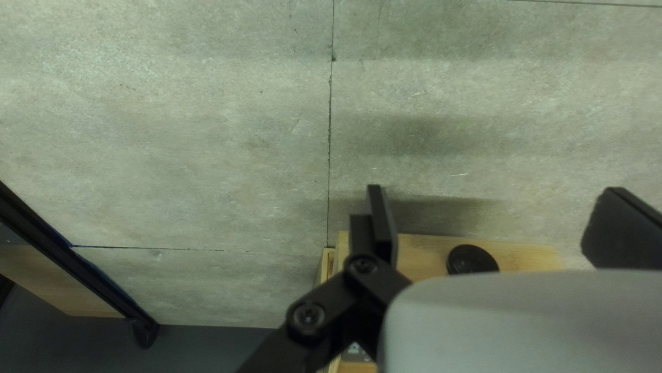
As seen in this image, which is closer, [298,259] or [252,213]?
[252,213]

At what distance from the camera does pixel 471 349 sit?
0.218 ft

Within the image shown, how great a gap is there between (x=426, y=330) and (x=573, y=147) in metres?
0.28

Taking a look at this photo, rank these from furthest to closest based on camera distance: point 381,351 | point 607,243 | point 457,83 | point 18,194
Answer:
point 18,194 > point 457,83 > point 607,243 > point 381,351

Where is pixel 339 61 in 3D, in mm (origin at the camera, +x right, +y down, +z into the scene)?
(5, -78, 230)

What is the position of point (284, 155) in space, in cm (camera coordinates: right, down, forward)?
(-3.8, -2.5, 30.1)

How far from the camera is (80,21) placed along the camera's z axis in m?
0.21

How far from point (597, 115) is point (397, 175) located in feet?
0.48

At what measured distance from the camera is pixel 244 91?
0.823ft

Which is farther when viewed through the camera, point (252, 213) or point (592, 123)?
point (252, 213)

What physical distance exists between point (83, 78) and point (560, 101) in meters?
0.32

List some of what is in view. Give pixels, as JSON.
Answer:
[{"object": "knob", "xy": [473, 260]}]

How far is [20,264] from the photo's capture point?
0.49 m

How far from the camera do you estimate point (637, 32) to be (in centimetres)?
20.9

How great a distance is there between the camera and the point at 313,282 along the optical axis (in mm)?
508

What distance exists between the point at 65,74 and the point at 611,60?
0.35 m

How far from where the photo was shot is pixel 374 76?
0.24 metres

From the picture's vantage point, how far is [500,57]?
22.4cm
